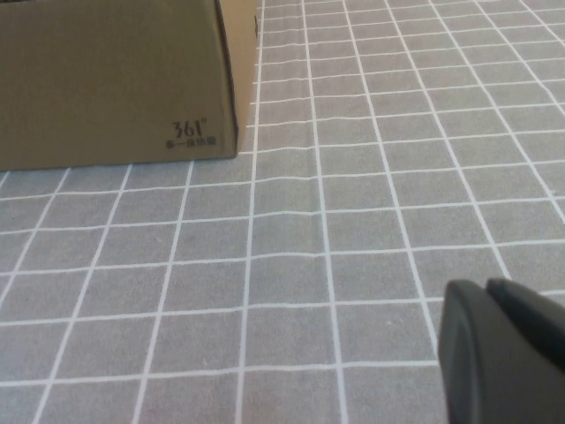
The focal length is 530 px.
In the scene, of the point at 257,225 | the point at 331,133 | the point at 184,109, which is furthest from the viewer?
the point at 331,133

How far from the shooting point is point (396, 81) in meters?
0.479

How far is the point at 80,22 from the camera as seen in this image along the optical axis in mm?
339

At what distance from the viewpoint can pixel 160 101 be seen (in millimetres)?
374

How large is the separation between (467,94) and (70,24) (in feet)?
1.028

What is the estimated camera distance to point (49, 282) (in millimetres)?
322

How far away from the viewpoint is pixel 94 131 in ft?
1.285

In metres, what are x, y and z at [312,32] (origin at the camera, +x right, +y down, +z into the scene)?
(0.040, -0.202, 0.578)

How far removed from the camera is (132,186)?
389mm

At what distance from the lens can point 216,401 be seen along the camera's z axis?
0.252 metres

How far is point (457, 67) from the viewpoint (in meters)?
0.491

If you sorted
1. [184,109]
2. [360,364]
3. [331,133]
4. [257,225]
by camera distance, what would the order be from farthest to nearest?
[331,133], [184,109], [257,225], [360,364]

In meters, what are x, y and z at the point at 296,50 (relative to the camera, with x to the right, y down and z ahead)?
(0.021, -0.172, 0.547)

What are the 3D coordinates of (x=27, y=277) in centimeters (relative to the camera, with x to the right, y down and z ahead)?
(-15.1, 3.6, 32.6)

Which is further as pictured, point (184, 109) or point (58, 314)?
point (184, 109)

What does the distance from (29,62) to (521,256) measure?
1.094 feet

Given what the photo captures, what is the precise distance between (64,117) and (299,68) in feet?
0.756

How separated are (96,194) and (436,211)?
0.237 meters

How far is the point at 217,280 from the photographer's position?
12.26 inches

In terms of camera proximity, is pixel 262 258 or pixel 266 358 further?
pixel 262 258

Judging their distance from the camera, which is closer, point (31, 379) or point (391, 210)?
point (31, 379)

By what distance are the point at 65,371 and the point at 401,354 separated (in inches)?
6.65

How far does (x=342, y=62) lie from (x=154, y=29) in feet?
0.754
